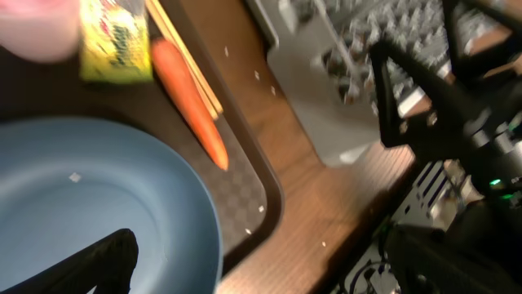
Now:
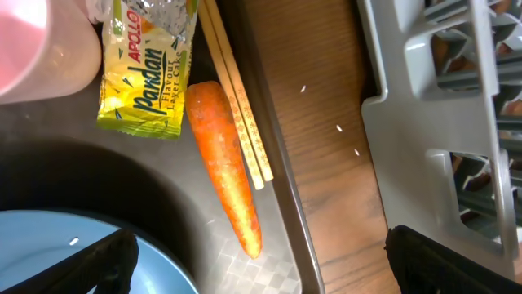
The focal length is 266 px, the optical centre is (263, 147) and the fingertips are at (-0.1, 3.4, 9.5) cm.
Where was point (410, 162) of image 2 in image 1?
[305, 78]
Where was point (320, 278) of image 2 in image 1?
[276, 177]
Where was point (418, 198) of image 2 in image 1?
[317, 100]
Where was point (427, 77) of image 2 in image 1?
[295, 20]
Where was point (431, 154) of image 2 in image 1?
[313, 63]
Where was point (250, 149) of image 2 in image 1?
[202, 91]
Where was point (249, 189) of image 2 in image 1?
[208, 113]
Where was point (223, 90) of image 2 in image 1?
[176, 48]
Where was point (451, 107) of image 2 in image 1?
[311, 28]
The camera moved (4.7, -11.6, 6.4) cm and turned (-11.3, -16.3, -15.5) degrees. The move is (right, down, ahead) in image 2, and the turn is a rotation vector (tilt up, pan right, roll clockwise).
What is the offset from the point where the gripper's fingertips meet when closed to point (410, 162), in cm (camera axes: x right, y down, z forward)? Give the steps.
Match in image 1: (305, 78)
Lens distortion: small
Without the rotation = (305, 78) rotated by (11.3, 16.3, 15.5) degrees = (424, 36)
Disparity in y = 36 − 162 = -126 px
Pixels from centre = 36 − 147 = -111 px
Depth = (focal length × move down − pixels from centre × move ahead) / disparity = (266 × (-11.6) − (-111) × 6.4) / (-126) = (-3085.6 − (-710.4)) / (-126) = -2375.2 / (-126) = 18.9 cm
Right of the camera ≈ 10.6 cm
Down from the camera ≈ 1.1 cm
From the fingertips = (right, down, depth) − fingertips = (10.6, 1.1, 18.9) − (-0.1, 3.4, 9.5) = (10.7, -2.3, 9.4) cm
Is that point where the fingertips would close? no
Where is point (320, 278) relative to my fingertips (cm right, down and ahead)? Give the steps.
Match in image 1: (276, 177)
Lens distortion: small
Without the rotation = (276, 177) rotated by (11.3, 16.3, 15.5) degrees = (352, 138)
Disparity in y = 138 − 278 = -140 px
Pixels from centre = 138 − 147 = -9 px
Depth = (focal length × move down − pixels from centre × move ahead) / disparity = (266 × (-11.6) − (-9) × 6.4) / (-140) = (-3085.6 − (-57.6)) / (-140) = -3028 / (-140) = 21.6 cm
Right of the camera = (x − centre x) × depth / focal length = (320 − 263) × 21.6 / 266 = 4.6 cm
Down from the camera = (y − centre y) × depth / focal length = (278 − 147) × 21.6 / 266 = 10.6 cm
From the fingertips = (right, down, depth) − fingertips = (4.6, 10.6, 21.6) − (-0.1, 3.4, 9.5) = (4.7, 7.2, 12.1) cm
Is that point where the fingertips would close? no
